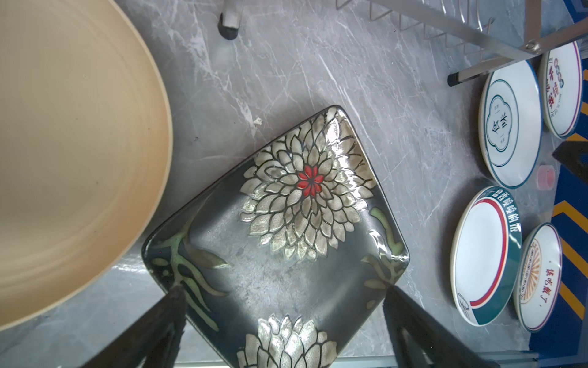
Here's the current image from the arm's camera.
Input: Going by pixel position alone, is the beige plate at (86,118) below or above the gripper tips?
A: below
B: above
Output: B: above
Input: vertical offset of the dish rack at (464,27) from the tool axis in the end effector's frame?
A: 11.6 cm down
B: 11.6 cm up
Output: B: 11.6 cm up
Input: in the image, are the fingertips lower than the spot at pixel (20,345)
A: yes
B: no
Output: B: no
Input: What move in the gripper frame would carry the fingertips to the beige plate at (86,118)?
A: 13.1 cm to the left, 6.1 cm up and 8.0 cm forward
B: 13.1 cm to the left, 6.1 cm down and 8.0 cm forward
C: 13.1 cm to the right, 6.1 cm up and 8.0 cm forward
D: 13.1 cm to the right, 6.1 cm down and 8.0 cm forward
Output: A: 13.1 cm to the left, 6.1 cm up and 8.0 cm forward
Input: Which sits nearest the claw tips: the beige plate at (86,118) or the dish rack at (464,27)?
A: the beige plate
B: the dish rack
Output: A: the beige plate
